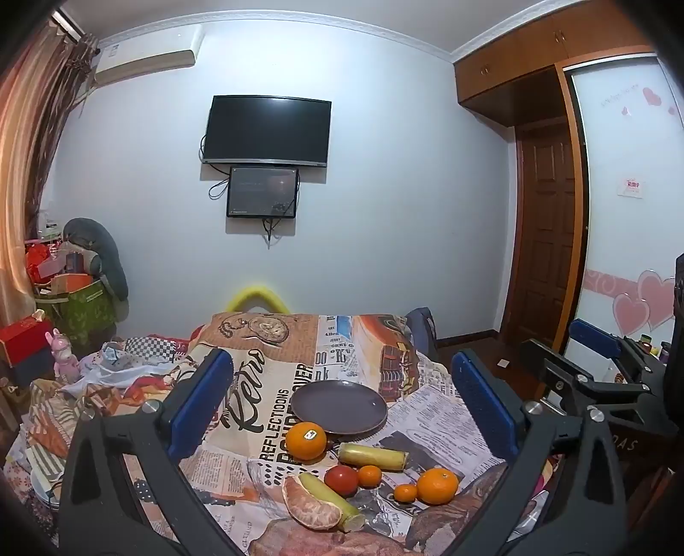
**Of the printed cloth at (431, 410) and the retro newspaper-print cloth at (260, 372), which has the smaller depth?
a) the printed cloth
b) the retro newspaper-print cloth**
a)

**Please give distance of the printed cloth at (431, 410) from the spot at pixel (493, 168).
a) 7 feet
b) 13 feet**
a)

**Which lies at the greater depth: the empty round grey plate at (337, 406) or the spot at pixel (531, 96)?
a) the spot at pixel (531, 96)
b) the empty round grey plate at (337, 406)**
a)

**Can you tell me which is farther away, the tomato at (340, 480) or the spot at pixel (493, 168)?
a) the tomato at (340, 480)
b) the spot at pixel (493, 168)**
b)

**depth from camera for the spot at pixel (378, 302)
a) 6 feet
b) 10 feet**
a)

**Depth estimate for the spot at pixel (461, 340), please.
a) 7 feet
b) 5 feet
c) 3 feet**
a)

